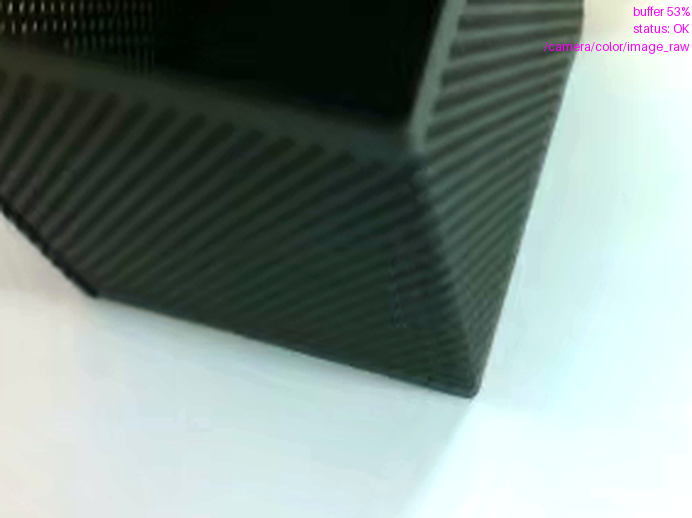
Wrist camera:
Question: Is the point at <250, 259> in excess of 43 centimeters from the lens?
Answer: No.

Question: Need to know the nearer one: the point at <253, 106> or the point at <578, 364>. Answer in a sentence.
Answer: Of the two, the point at <253, 106> and the point at <578, 364>, the one nearest the camera is the point at <253, 106>.

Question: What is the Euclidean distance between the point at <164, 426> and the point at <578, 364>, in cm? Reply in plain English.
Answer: Straight-line distance, the point at <164, 426> to the point at <578, 364>: 7 centimeters.

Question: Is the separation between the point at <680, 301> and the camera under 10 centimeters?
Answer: No.

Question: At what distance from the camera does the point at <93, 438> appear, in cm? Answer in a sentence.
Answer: Measured from the camera, the point at <93, 438> is 25 centimeters away.

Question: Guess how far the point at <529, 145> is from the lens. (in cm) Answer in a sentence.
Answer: The estimated depth of the point at <529, 145> from the camera is 23 centimeters.

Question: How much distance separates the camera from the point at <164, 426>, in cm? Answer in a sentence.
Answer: The range from the camera to the point at <164, 426> is 25 centimeters.

